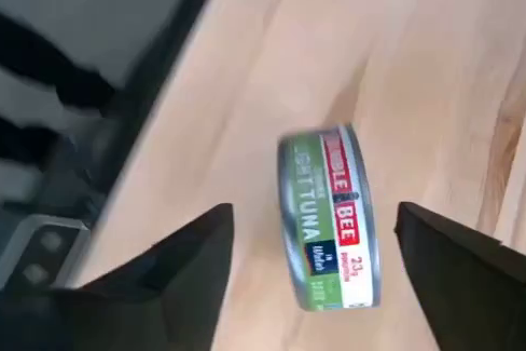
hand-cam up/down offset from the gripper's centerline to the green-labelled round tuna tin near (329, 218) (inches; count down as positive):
0.4
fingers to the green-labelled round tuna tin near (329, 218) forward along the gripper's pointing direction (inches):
0.7
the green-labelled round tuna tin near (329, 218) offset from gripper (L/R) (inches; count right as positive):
0.2
